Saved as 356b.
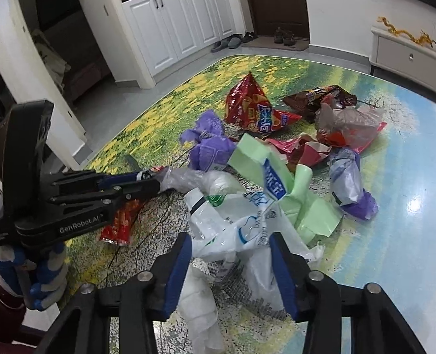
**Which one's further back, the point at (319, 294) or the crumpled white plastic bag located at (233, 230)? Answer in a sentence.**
Given the point at (319, 294) and the crumpled white plastic bag located at (233, 230), the farther one from the lens is the crumpled white plastic bag located at (233, 230).

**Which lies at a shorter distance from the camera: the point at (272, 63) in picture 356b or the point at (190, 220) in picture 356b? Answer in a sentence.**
Depth-wise, of the point at (272, 63) in picture 356b and the point at (190, 220) in picture 356b, the nearer is the point at (190, 220) in picture 356b.

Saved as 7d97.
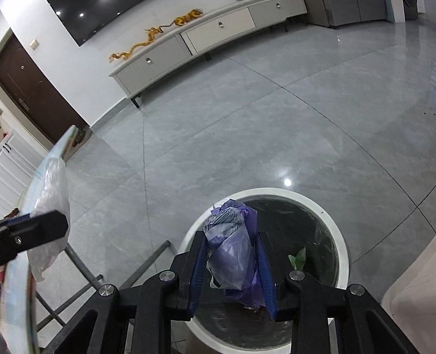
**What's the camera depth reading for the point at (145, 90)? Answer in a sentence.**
The distance from the camera to the point at (145, 90) is 71.4 inches.

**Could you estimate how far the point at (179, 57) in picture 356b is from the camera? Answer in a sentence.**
Relative to the camera, the point at (179, 57) in picture 356b sits at a depth of 73.2 inches.

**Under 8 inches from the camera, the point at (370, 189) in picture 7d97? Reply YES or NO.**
NO.

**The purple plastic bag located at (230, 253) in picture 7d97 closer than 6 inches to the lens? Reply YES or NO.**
YES.

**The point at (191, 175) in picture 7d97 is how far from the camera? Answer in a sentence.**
The camera sees the point at (191, 175) in picture 7d97 at a depth of 31.7 inches.

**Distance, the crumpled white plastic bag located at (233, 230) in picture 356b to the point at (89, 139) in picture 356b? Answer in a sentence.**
The direct distance between the crumpled white plastic bag located at (233, 230) in picture 356b and the point at (89, 139) in picture 356b works out to 72.7 inches.

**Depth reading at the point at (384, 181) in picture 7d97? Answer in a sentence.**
Seen from the camera, the point at (384, 181) in picture 7d97 lies at a depth of 18.1 inches.

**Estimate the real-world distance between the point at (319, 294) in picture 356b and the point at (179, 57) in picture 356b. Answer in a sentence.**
Measured point to point, the point at (319, 294) in picture 356b and the point at (179, 57) in picture 356b are 89.4 inches apart.

